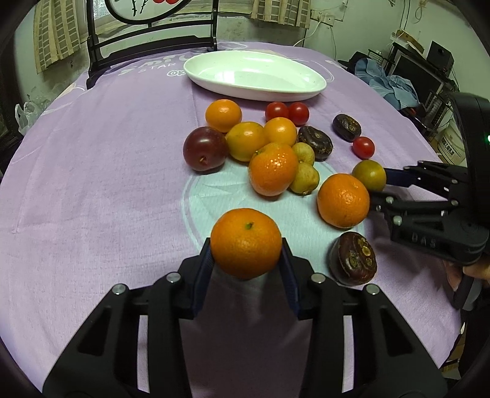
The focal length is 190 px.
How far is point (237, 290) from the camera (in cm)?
11.0
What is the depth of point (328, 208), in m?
0.130
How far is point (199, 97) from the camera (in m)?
0.240
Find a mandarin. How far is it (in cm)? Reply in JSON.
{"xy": [246, 243], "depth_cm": 9.6}
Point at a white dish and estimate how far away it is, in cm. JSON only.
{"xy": [254, 75], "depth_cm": 30.6}
